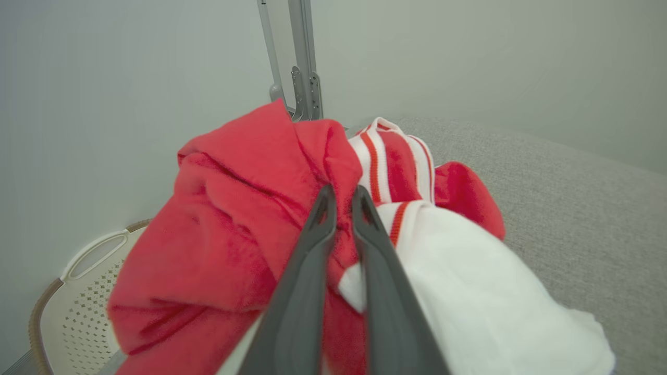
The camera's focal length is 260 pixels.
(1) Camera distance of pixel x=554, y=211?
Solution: About 19.9 cm.
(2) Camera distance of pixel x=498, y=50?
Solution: About 47.0 cm.
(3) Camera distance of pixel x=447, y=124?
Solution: About 32.6 cm.
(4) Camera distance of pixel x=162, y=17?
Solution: About 40.8 cm.
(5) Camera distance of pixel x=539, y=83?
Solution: About 46.3 cm.
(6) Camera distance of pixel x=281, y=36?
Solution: About 65.9 cm.
